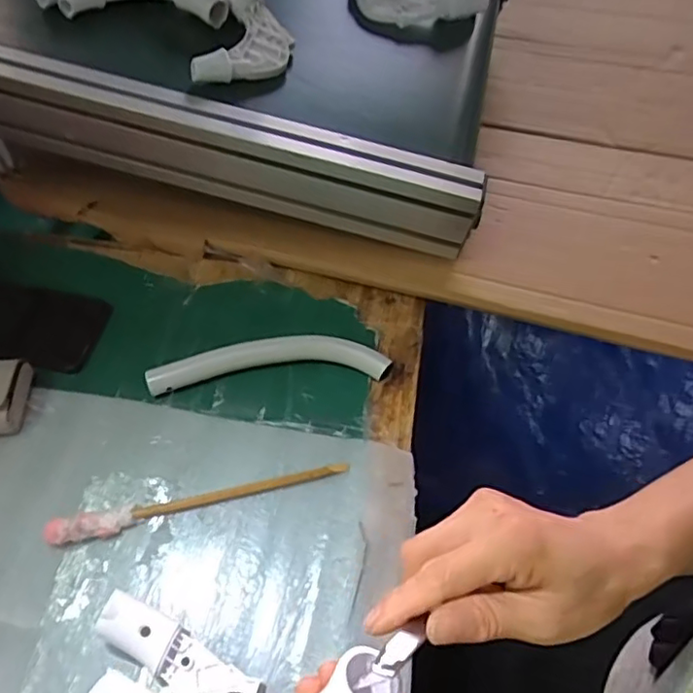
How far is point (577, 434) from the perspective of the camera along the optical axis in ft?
2.040

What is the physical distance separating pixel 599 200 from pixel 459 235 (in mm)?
212

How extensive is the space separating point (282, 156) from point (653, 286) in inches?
14.75

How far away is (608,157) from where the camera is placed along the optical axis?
733mm

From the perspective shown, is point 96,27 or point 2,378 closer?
point 2,378

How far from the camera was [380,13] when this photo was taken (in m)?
0.687

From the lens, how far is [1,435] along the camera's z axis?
1.604ft

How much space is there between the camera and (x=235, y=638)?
1.397 feet

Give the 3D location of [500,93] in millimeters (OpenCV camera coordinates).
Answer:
(207, -341, 809)

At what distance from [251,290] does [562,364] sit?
1.030ft

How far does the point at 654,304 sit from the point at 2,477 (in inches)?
23.08

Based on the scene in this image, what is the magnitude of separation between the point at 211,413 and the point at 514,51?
71.2cm

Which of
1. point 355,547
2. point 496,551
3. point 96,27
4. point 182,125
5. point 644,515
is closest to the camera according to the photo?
point 496,551

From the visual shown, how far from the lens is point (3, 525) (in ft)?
1.471

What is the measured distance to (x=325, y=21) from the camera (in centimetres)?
72.0

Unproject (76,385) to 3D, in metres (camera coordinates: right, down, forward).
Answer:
(-0.236, 0.034, 0.520)

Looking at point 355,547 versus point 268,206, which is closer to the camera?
point 355,547

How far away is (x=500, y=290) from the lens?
1.904ft

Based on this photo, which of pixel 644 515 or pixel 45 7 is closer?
pixel 644 515

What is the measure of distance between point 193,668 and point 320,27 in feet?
2.218

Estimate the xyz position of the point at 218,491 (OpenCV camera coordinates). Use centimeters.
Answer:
(-9.9, 11.1, 47.0)

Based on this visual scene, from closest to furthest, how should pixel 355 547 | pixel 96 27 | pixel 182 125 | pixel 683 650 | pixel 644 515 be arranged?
pixel 644 515 → pixel 683 650 → pixel 355 547 → pixel 182 125 → pixel 96 27

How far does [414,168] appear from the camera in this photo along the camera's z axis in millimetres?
544
